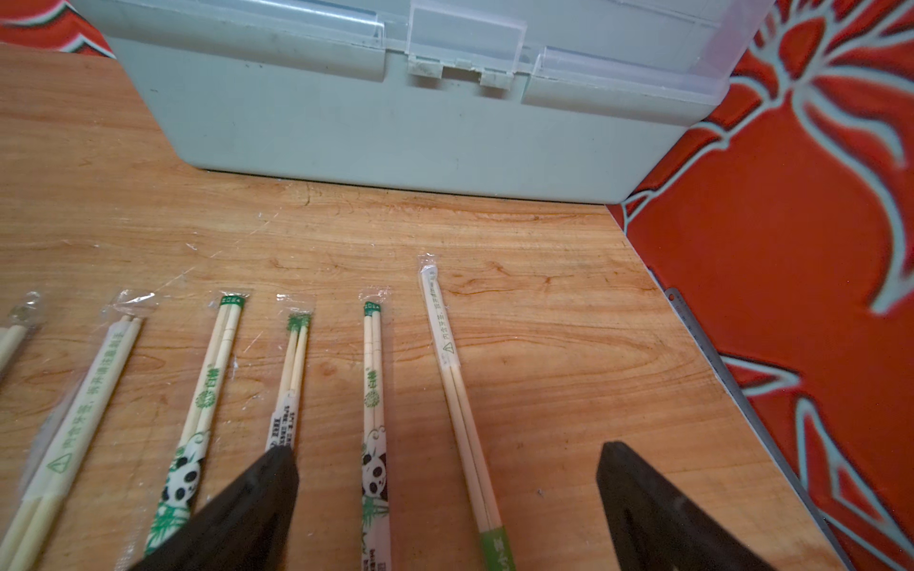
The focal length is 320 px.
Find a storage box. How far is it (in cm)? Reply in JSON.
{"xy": [496, 98], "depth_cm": 21.8}
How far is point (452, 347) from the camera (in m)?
0.19
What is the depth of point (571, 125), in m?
0.24
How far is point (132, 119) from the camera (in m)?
0.28
